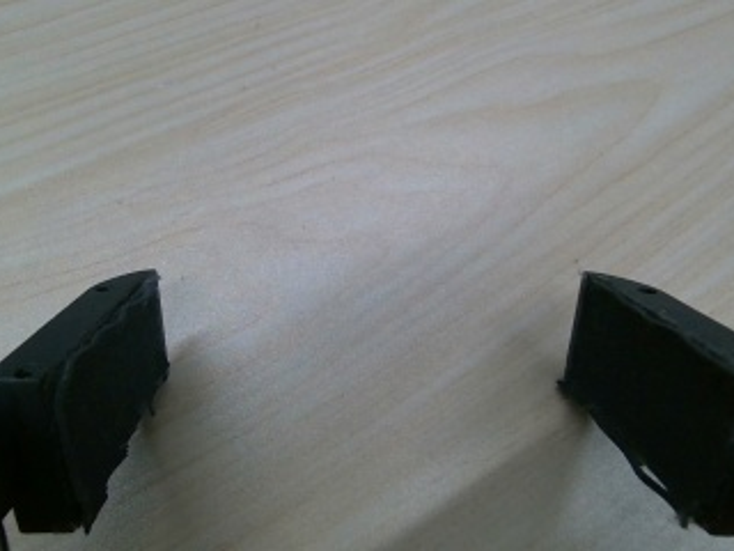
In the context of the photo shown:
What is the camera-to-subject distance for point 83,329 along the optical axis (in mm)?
69

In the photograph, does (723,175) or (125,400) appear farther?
(723,175)

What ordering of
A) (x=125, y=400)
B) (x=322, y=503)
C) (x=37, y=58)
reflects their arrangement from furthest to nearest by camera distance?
(x=37, y=58) → (x=322, y=503) → (x=125, y=400)

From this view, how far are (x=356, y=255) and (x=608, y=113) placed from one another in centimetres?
10.4

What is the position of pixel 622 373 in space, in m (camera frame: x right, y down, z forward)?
(0.048, 0.018, 0.097)

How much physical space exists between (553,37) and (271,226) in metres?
0.132

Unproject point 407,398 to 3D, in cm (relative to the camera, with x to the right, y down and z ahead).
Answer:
(1.0, 3.2, 12.9)

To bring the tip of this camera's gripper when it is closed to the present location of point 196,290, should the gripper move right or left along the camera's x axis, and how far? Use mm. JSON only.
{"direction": "left", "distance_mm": 47}

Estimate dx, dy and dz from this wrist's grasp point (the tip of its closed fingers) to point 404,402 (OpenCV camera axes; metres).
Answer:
(0.009, 0.025, 0.015)

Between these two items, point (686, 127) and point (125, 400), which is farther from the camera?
point (686, 127)

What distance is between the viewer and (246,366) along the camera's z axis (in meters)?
0.128

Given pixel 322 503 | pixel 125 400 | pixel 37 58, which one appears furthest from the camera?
pixel 37 58

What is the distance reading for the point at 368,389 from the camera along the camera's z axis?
0.129 m

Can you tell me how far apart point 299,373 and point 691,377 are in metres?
0.083

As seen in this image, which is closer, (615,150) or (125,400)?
(125,400)

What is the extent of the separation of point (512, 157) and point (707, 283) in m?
0.067

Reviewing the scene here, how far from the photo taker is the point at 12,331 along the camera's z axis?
123mm

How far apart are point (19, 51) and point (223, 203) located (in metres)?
0.097

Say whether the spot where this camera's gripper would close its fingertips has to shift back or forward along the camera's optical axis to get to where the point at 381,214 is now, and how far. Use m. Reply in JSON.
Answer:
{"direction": "forward", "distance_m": 0.038}

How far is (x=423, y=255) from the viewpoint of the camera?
0.481 ft

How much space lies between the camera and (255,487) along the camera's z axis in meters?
0.116

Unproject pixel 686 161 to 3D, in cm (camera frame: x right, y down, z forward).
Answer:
(10.3, -3.7, 17.0)

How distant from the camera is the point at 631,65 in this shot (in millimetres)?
190

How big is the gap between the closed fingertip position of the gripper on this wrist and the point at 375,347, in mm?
23

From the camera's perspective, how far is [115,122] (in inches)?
6.07

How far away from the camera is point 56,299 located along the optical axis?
5.10 inches

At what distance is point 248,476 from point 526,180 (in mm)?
118
